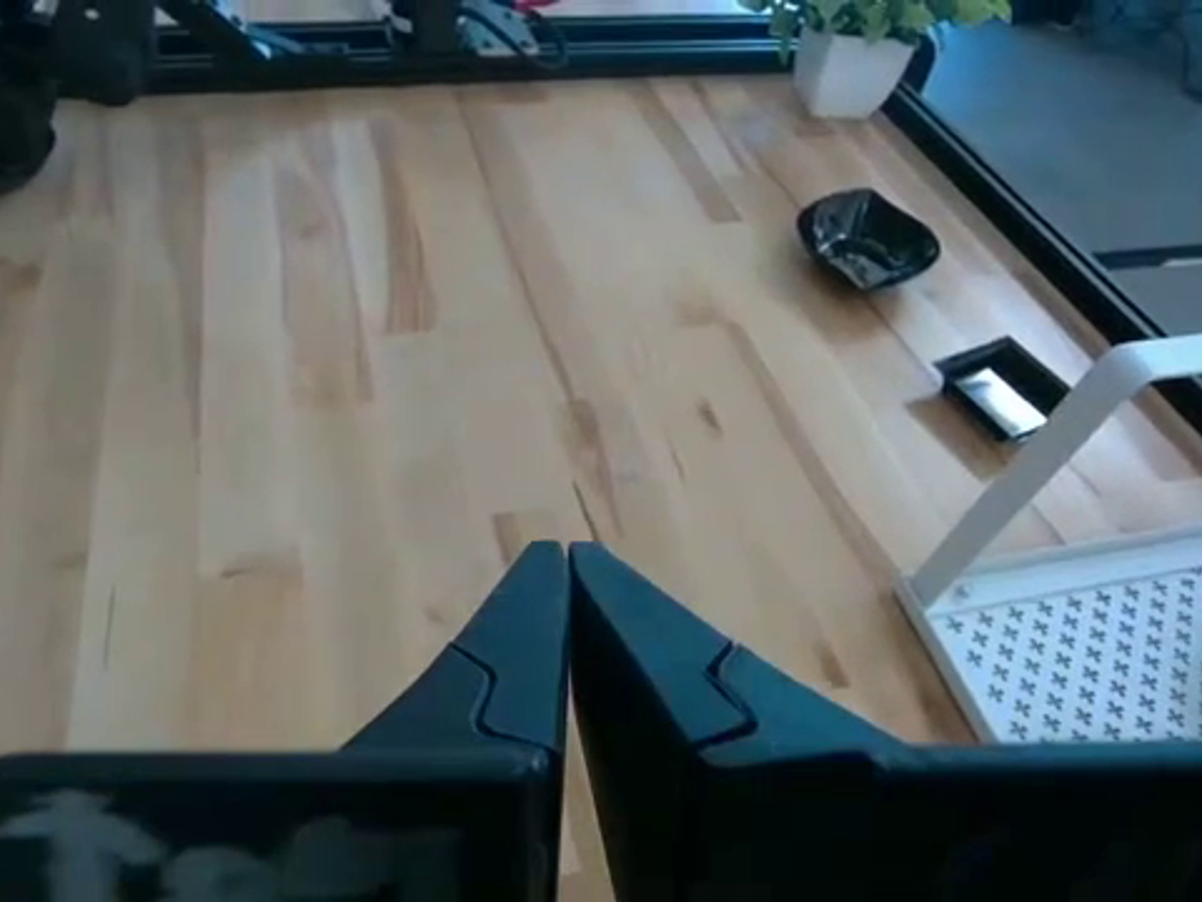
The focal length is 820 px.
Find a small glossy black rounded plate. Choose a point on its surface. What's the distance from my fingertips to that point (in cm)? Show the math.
Where the fingertips would meet: at (585, 586), depth ≈ 10.9 cm
Small glossy black rounded plate: at (870, 241), depth ≈ 52.0 cm
Forward = object depth - fingertip depth = 52.0 - 10.9 = 41.1 cm
Right of the fingertips ≈ 22.2 cm
Down from the fingertips ≈ -15.0 cm
Distance = √(forward² + right² + down²) = √(41.1² + 22.2² + (-15.0)²) = 49.1 cm
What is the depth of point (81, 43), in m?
0.443
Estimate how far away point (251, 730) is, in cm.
30.9
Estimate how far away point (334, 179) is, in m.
0.549
